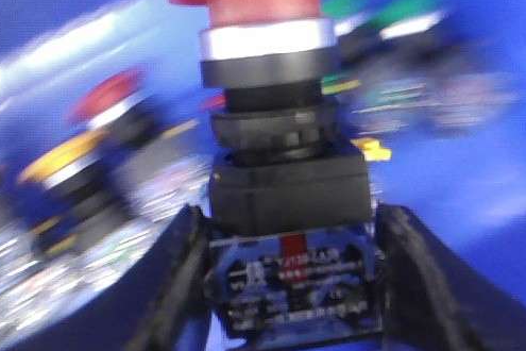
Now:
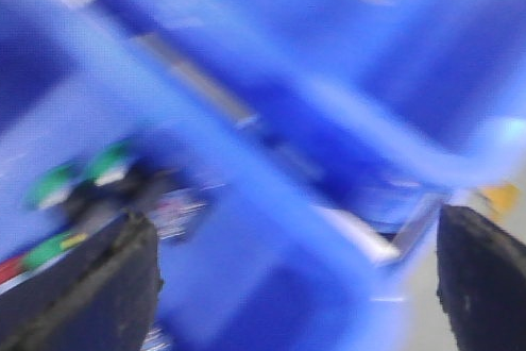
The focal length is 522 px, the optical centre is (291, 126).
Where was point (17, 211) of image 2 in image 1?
hidden
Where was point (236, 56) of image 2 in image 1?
out of view
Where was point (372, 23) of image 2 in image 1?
out of view
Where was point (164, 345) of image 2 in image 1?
hidden
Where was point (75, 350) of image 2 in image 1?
on the gripper
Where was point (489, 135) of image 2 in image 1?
out of view
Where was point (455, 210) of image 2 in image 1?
on the gripper
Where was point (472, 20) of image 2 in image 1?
out of view
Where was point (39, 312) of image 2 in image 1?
on the gripper
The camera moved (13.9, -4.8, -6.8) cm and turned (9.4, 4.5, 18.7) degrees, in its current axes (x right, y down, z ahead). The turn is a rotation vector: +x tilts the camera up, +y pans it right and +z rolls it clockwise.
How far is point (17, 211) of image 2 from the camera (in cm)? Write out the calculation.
Same point in image 1: hidden, so can't triangulate
Estimated depth ≈ 36.2 cm
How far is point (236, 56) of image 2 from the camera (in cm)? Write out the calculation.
Same point in image 1: out of view, so can't triangulate
Estimated depth ≈ 27.4 cm
